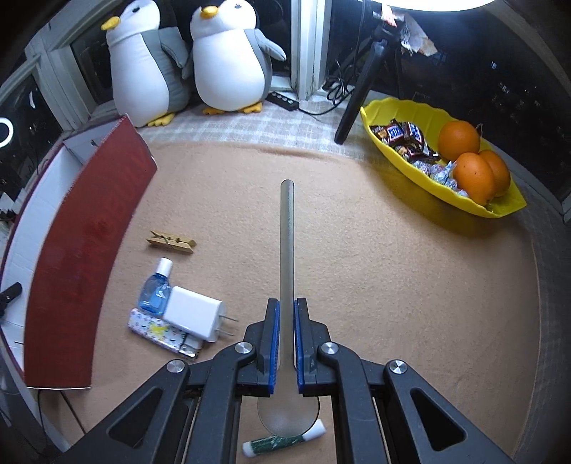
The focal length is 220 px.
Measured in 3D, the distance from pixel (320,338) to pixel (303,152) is 240 mm.
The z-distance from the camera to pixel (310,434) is 129 mm.
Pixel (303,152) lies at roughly 264 mm from the camera.
